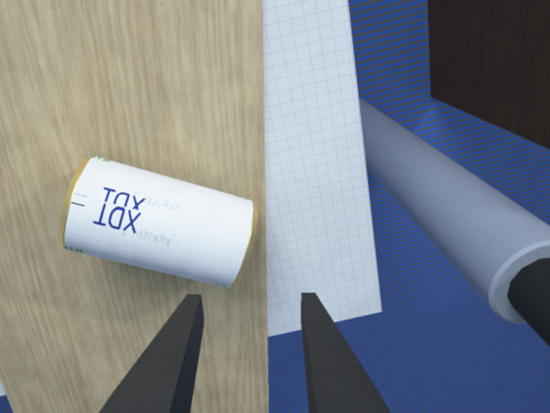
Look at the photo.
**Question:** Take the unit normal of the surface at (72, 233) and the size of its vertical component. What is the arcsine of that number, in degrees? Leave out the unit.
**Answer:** 82

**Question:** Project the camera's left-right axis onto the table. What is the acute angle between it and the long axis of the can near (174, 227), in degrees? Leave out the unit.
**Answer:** 20

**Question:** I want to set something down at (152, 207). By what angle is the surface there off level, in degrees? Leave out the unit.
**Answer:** 43

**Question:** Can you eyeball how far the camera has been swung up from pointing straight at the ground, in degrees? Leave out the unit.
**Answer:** 27

